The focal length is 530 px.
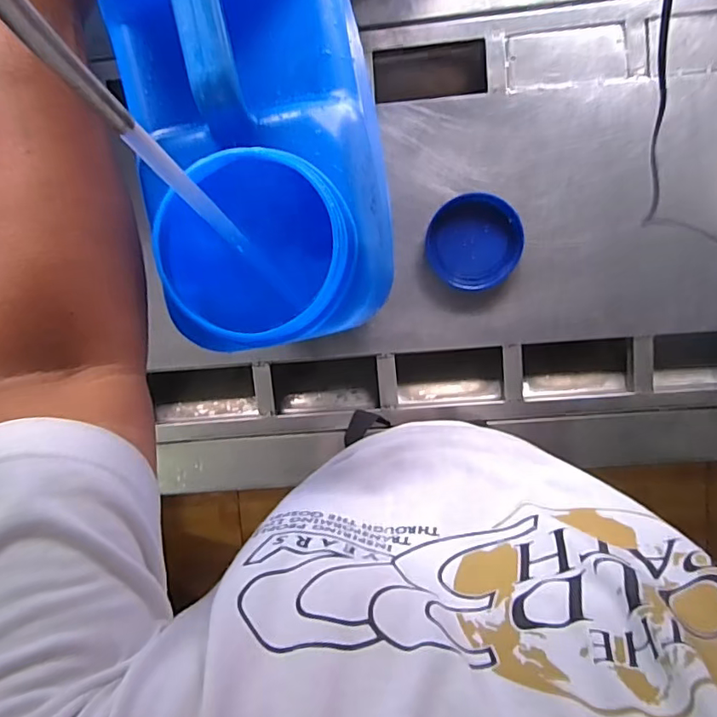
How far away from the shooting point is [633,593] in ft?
0.848

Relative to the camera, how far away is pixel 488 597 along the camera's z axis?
0.299 m

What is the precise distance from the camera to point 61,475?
0.244 meters

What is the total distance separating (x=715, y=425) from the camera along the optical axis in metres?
0.761

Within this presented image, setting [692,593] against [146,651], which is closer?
[146,651]

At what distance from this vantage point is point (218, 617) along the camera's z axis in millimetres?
243

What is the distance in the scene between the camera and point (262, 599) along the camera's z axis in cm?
26.1

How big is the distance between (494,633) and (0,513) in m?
0.240

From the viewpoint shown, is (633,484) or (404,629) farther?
(633,484)

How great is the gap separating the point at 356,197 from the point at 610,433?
0.603 metres

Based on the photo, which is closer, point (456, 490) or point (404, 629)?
point (404, 629)

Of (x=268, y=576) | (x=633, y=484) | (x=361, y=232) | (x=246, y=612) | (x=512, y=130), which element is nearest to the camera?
(x=246, y=612)

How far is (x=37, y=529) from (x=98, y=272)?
14.0 cm

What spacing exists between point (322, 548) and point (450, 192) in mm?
560

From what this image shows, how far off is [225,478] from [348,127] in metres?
0.564

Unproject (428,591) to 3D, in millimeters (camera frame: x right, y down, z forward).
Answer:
(39, 129, 297)

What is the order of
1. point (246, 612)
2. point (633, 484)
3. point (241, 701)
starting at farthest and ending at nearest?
1. point (633, 484)
2. point (246, 612)
3. point (241, 701)

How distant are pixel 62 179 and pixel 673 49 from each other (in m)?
0.776

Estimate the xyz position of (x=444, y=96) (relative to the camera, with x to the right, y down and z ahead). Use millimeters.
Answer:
(116, -353, 720)

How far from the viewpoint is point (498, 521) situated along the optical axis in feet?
1.182

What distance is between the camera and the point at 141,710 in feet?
0.636

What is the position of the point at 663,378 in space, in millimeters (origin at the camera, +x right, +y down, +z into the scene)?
(456, 30, 798)

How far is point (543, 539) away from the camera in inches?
12.99
